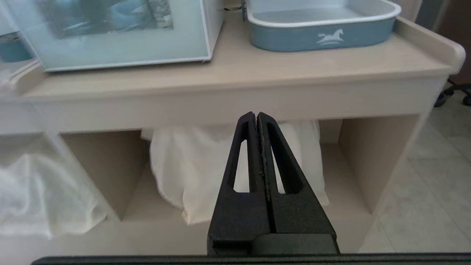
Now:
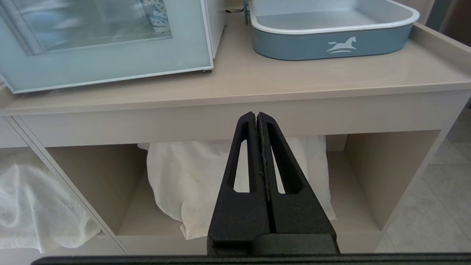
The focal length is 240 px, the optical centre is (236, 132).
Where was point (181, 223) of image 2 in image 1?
[182, 210]
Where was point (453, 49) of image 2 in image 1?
[430, 40]
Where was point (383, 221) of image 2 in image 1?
[373, 205]
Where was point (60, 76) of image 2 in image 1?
[72, 66]
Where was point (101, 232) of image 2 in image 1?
[106, 218]
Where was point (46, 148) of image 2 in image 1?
[60, 134]
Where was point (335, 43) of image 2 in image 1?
[324, 35]
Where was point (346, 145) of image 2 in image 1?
[340, 137]
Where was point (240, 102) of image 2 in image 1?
[237, 87]
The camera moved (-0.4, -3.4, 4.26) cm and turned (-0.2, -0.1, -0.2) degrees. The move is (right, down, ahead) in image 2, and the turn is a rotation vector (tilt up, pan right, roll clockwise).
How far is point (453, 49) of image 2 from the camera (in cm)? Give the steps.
Match in image 1: (430, 40)
Lens distortion: small
With the camera's turn undone = (430, 40) rotated by (0.2, 0.1, 0.2) degrees = (431, 40)
Parallax in x = 431 - 453 = -22 px
Pixels from centre = 431 - 236 = 195 px
Depth = (focal length * move right - pixels from centre * move ahead) / parallax = (240 * (-0.4) - 195 * 4.26) / (-22) = (-96 - 830.7) / (-22) = -926.7 / (-22) = 42.1 cm
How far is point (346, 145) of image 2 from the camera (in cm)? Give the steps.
Match in image 1: (340, 137)
Lens distortion: small
With the camera's turn undone = (340, 137) rotated by (0.2, 0.1, 0.2) degrees = (340, 137)
Parallax in y = 137 - 145 = -8 px, too small to triangulate
Depth by eye: about 91.2 cm
